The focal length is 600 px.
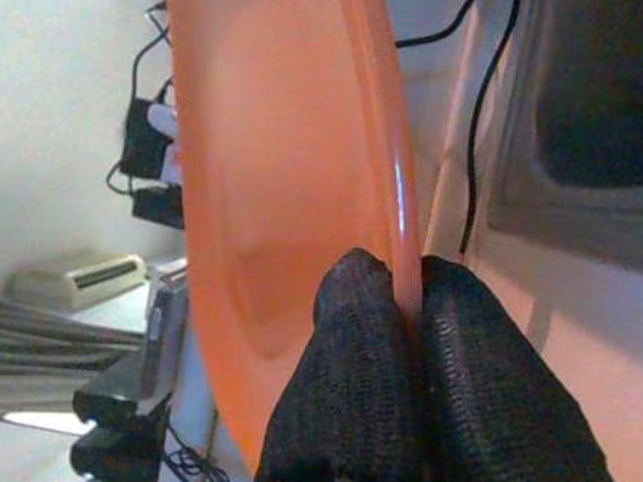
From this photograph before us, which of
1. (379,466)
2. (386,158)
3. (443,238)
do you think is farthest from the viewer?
(443,238)

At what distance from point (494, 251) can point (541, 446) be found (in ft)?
1.353

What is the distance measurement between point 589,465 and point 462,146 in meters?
0.491

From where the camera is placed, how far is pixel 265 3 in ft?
0.548

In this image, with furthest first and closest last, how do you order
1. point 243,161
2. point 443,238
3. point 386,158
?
point 443,238 → point 243,161 → point 386,158

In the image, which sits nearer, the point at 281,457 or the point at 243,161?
the point at 281,457

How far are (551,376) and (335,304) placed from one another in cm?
2.9

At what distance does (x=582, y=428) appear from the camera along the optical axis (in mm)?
61

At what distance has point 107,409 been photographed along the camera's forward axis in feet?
1.744

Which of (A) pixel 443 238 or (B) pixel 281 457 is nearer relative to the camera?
(B) pixel 281 457

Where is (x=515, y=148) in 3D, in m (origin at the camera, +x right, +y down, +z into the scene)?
(0.149, -0.071, 0.448)

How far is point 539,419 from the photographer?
0.197ft

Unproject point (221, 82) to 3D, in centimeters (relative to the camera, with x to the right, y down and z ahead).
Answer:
(-3.7, -5.8, 21.7)

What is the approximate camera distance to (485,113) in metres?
0.519

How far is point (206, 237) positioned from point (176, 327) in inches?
11.28

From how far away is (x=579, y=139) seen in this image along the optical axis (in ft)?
1.333

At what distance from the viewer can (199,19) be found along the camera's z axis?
219mm

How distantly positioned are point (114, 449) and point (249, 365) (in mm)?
374

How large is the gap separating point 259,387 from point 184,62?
131 millimetres

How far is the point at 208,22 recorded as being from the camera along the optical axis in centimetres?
21.3

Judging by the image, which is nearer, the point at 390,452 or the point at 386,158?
the point at 390,452

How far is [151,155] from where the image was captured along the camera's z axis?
21.82 inches

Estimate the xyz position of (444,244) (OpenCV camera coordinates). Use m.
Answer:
(0.111, 0.004, 0.530)
